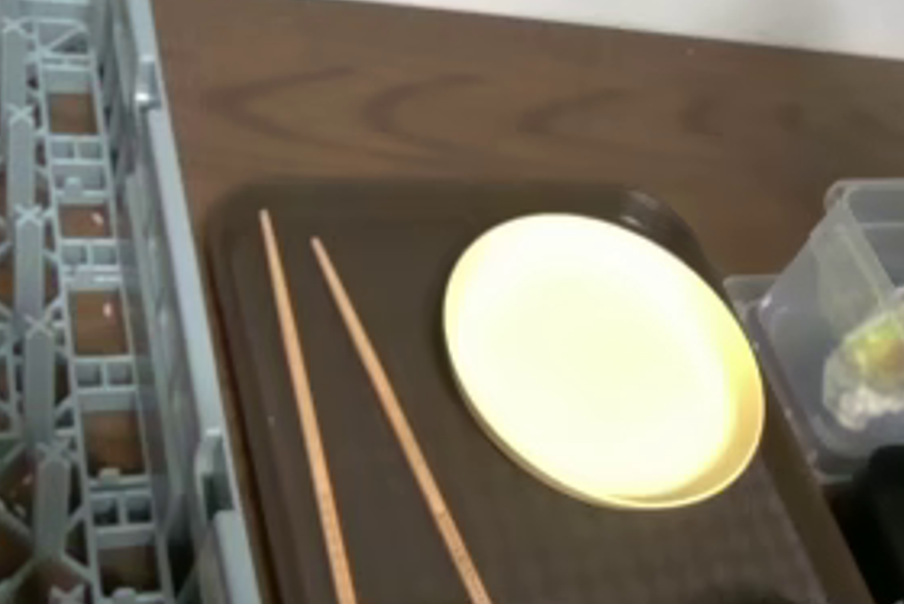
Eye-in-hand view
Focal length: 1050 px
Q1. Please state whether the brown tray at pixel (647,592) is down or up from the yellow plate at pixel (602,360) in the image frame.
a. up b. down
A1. b

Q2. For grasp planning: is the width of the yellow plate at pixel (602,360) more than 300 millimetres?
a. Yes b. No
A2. b

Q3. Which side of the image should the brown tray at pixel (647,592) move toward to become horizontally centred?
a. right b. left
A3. b

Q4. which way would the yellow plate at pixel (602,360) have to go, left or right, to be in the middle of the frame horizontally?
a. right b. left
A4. b

